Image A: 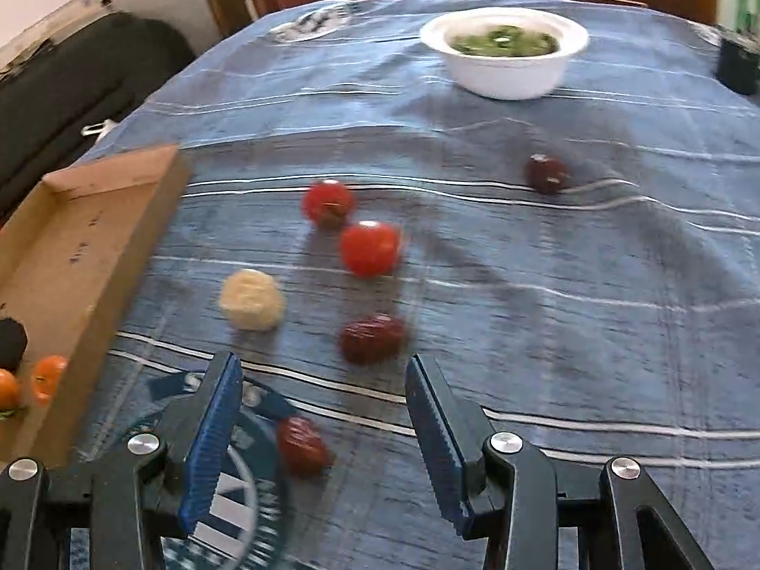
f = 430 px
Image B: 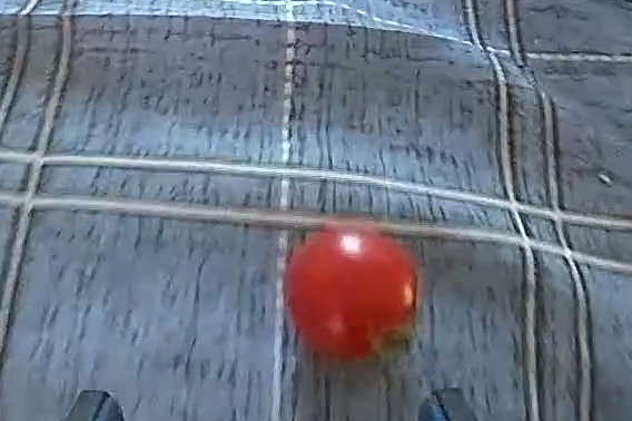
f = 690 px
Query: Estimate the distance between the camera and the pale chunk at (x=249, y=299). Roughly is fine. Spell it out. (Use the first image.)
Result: nine inches
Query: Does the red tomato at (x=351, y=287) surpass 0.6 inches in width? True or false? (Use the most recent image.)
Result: true
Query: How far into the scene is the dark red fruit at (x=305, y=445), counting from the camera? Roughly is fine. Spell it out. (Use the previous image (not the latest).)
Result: seven inches
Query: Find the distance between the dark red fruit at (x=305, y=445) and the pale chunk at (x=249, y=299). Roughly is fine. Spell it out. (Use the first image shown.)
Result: three inches
